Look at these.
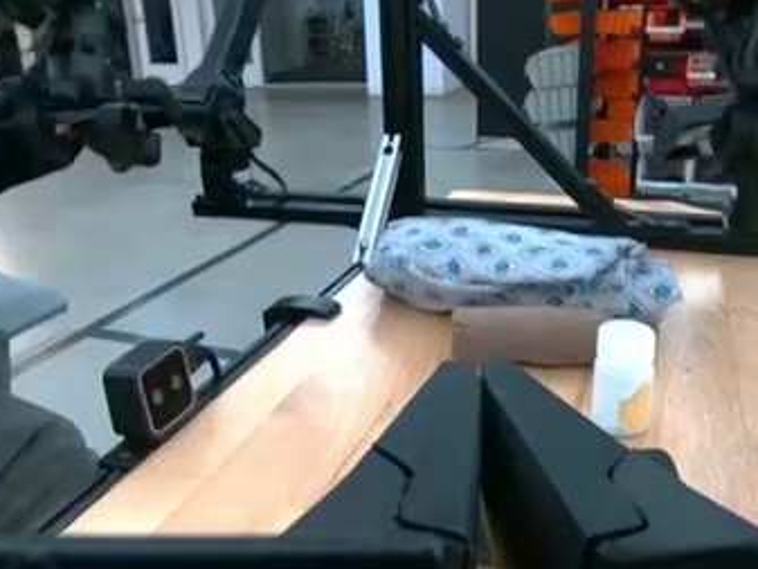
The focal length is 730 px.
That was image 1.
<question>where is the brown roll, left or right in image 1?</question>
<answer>Right</answer>
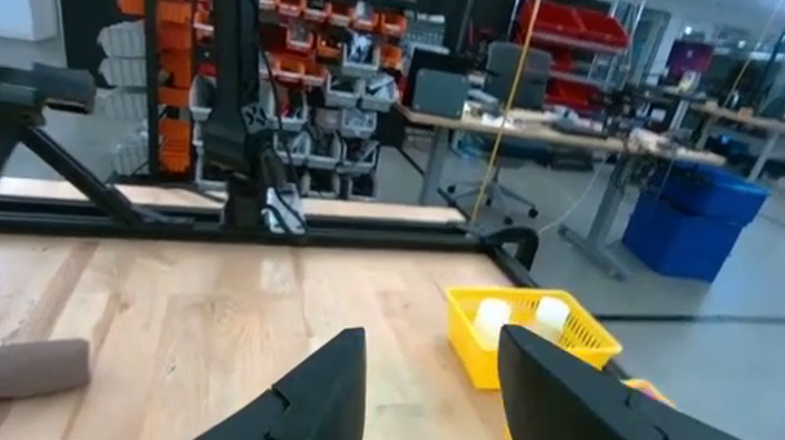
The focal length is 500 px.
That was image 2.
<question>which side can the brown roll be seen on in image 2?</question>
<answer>Left</answer>
